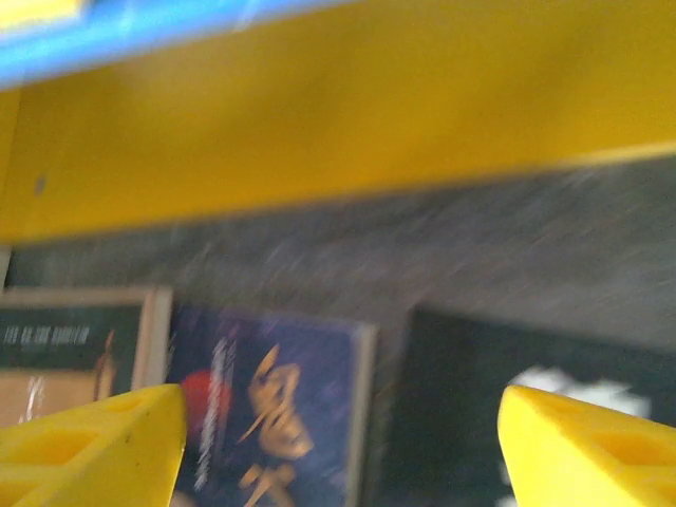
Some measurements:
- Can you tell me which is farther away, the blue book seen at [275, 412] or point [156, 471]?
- I'd go with the blue book seen at [275, 412].
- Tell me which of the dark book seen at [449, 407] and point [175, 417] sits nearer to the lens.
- The closer one is point [175, 417].
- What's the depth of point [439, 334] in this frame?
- Estimated at 186 millimetres.
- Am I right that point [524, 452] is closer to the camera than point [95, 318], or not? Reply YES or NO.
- YES
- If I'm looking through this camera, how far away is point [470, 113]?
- Roughly 211 millimetres.
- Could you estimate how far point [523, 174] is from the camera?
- 207 millimetres or so.
